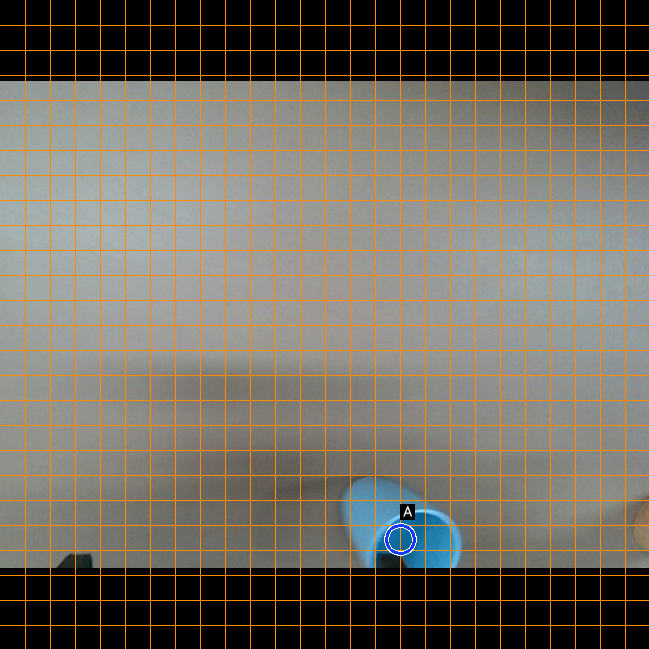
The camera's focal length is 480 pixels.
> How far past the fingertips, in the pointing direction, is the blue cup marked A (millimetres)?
243
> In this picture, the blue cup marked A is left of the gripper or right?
right
